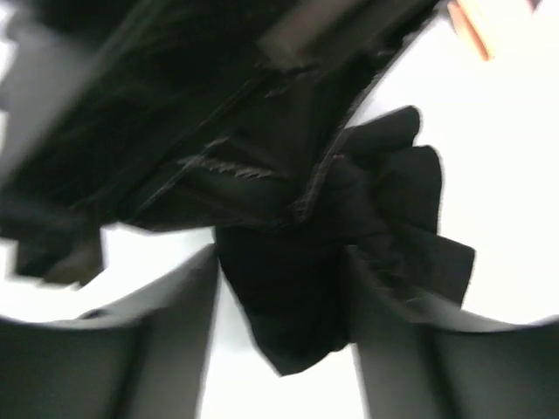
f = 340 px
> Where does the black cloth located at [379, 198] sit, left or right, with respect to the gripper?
right
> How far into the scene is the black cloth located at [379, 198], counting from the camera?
0.156m
